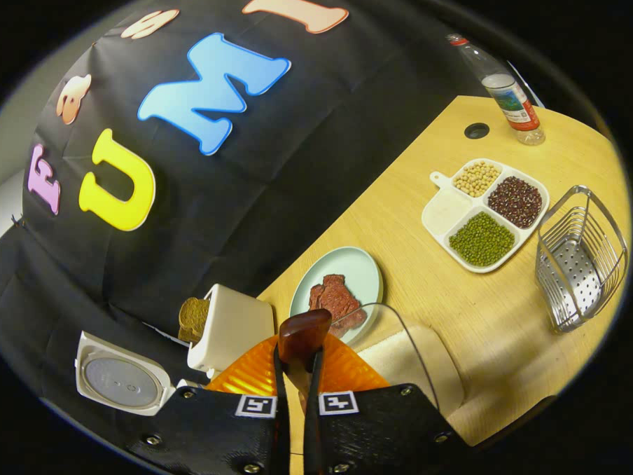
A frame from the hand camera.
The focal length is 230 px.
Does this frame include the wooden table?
yes
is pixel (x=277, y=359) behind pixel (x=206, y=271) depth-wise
no
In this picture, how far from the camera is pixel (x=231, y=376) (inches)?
about 3.1 inches
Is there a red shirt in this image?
no
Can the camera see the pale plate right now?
yes
